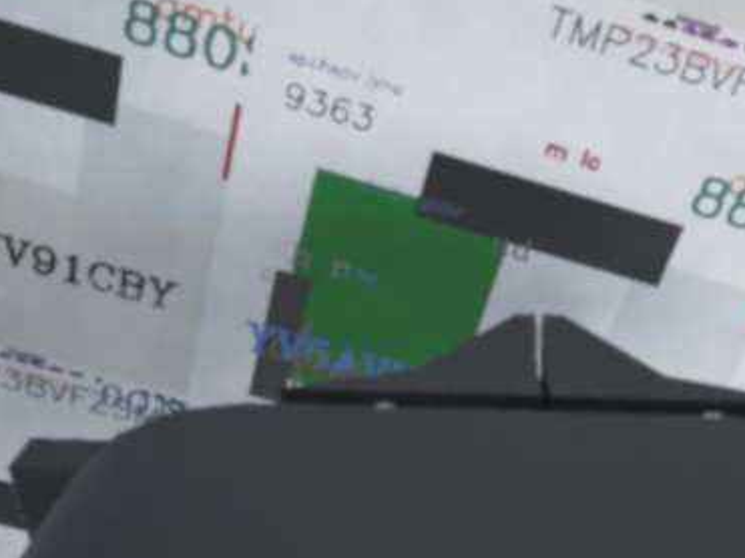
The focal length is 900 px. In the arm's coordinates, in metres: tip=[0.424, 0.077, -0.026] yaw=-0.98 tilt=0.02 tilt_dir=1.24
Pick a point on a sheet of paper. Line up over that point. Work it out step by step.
Sheet of paper: pixel (535, 79)
Where the gripper would land: (539, 241)
Error right in the picture ≈ -0.001 m
Error up in the picture ≈ 0.032 m
Picture right, in the arm's axes = (cos(yaw), sin(yaw)) = (cos(-0.98), sin(-0.98)) = (0.557, -0.830)
Picture up, in the arm's axes = (-sin(yaw), cos(yaw)) = (0.830, 0.557)
Move = error right × picture right + error up × picture up = -0.001 × (0.557, -0.830) + 0.032 × (0.830, 0.557) = (0.026, 0.019) m
New position = tip + move = (0.424, 0.077) + (0.026, 0.019) = (0.450, 0.096) m
Distance to move = √(0.026² + 0.019²) = 0.032 m
Lined up already (within 0.02 m)? 0.032 ≥ 0.02, so no
